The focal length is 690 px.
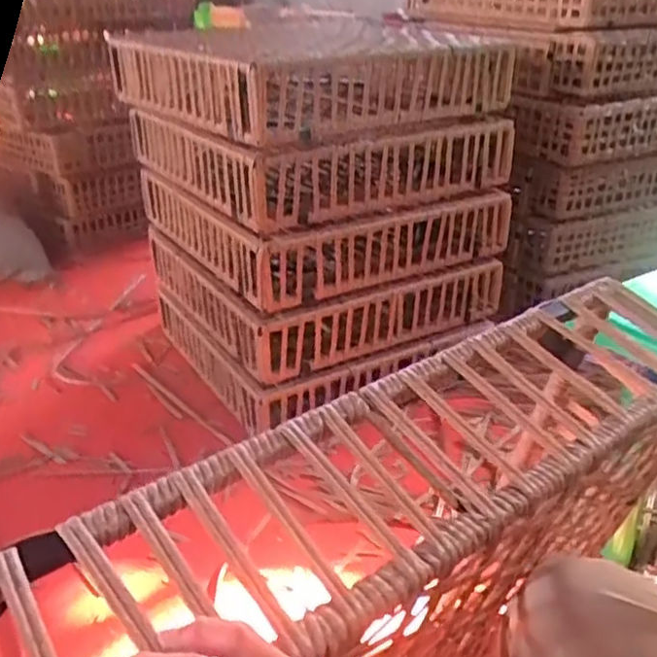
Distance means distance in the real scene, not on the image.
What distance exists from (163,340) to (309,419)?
1405mm

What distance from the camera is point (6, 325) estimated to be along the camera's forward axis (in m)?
1.865

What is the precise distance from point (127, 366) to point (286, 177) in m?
0.744

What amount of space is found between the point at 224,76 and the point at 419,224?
47.4 cm

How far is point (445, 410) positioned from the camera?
0.458 metres

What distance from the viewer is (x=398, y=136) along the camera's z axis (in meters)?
1.319

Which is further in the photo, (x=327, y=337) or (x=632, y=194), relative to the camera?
(x=632, y=194)

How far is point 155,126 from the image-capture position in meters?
1.437

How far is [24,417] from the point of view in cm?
151.1

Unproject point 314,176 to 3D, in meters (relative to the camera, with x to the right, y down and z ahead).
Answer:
(-0.024, -0.265, 1.211)

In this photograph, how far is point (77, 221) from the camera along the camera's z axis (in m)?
2.247

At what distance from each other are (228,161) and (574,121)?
854 mm

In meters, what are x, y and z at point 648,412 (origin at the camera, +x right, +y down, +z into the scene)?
(0.229, 0.060, 0.491)

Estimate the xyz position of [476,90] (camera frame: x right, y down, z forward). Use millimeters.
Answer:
(280, -449, 1313)

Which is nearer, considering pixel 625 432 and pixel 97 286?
pixel 625 432

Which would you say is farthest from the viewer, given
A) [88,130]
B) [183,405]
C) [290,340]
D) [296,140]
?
[88,130]

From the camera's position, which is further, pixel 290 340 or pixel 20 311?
pixel 20 311

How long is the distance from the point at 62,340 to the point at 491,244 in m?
1.121

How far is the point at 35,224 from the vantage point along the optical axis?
7.445 ft

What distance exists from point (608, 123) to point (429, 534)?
61.65 inches

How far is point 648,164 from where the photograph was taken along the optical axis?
6.334ft

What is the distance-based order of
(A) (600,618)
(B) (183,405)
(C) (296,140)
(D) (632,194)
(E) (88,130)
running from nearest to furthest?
(A) (600,618) < (C) (296,140) < (B) (183,405) < (D) (632,194) < (E) (88,130)

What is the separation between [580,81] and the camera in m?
1.514
